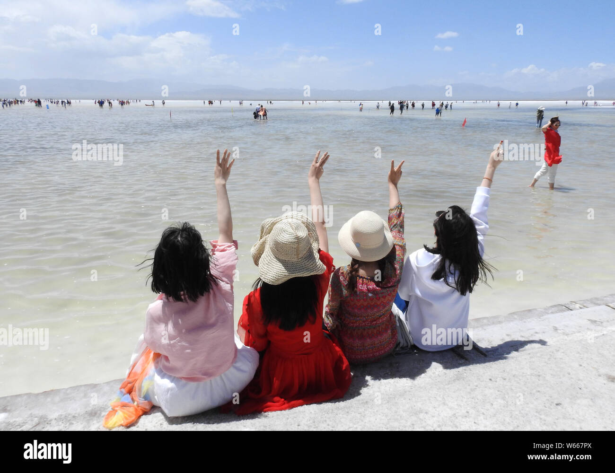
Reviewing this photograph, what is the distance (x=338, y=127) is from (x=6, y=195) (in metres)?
21.7

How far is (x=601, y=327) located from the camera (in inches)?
128

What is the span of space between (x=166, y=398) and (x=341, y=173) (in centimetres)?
952

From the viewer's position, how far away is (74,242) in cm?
610

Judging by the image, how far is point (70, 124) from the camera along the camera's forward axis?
27203mm

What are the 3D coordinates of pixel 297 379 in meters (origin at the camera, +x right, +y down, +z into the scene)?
(-0.07, 0.96, 2.69)

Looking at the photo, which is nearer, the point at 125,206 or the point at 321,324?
the point at 321,324

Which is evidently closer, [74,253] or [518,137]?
[74,253]

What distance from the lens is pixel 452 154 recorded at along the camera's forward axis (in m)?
15.3

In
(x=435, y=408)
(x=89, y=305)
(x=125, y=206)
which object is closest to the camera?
(x=435, y=408)

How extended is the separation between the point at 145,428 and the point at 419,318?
206cm

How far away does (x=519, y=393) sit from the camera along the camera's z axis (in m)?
2.38

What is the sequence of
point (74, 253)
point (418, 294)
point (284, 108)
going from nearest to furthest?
1. point (418, 294)
2. point (74, 253)
3. point (284, 108)

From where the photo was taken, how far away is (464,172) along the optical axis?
1170cm

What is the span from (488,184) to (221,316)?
2.38 meters

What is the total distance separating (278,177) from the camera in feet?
35.4

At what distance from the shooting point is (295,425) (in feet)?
7.34

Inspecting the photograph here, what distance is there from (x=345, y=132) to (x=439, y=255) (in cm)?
2257

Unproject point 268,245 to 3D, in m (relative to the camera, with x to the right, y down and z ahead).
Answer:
(-0.24, 0.05, 2.45)

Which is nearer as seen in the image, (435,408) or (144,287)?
(435,408)

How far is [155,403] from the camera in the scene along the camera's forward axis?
8.42ft
